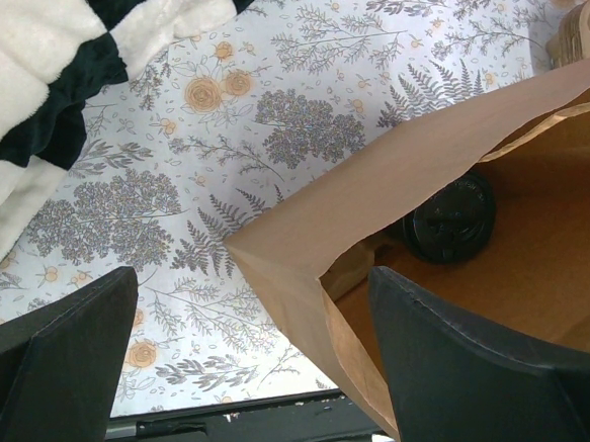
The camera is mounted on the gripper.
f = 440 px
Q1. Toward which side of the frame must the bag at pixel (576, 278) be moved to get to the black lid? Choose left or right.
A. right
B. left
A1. B. left

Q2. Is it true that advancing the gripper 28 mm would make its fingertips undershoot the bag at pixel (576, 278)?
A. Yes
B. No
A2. A. Yes

